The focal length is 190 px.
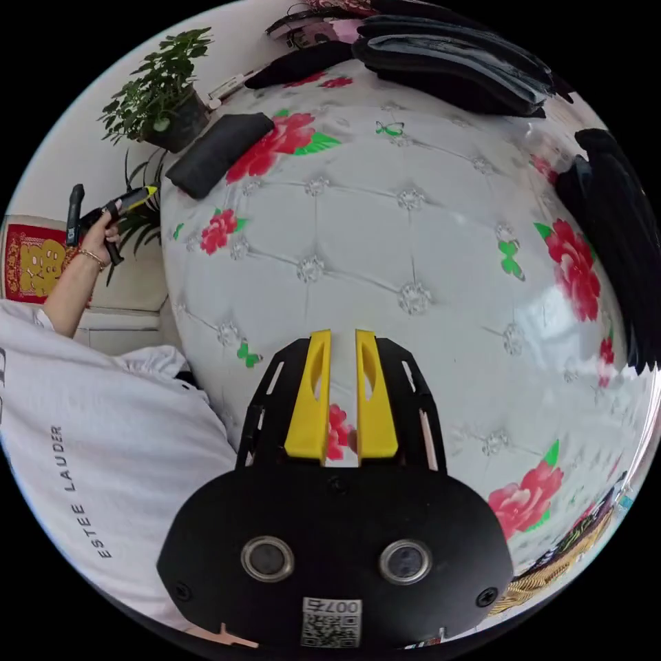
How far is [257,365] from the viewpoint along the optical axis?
23.3cm

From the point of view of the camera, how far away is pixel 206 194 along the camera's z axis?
29.3cm

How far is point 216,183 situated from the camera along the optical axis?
288mm
